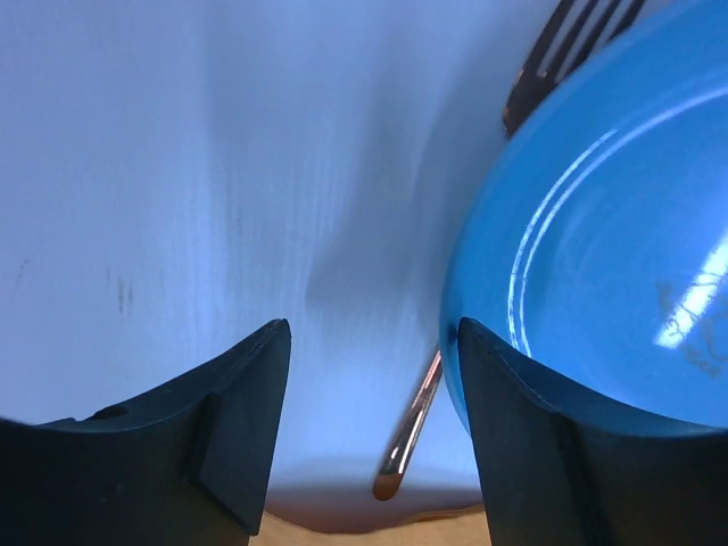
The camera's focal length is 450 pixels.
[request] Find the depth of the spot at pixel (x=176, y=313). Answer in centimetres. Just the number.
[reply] 16.4
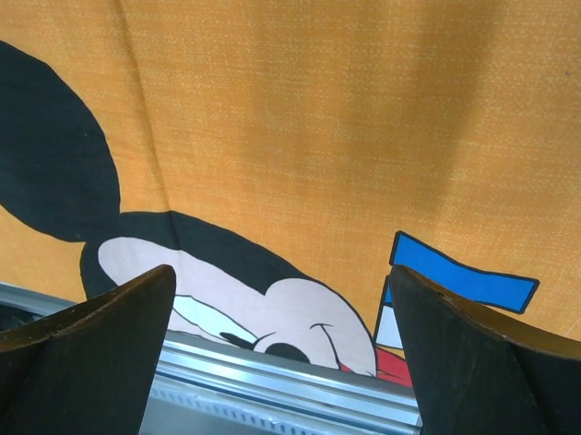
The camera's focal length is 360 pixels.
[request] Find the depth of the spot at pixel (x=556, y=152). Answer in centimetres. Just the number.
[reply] 14.2
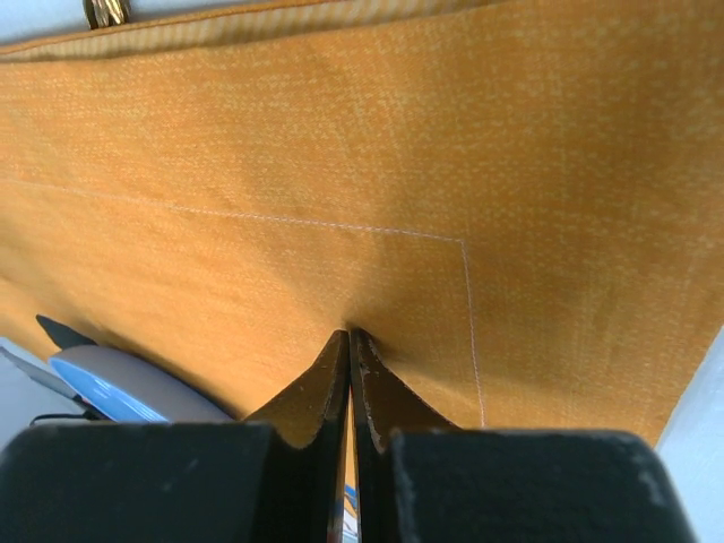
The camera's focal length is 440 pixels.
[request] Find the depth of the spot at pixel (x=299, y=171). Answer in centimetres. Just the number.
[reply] 10.2
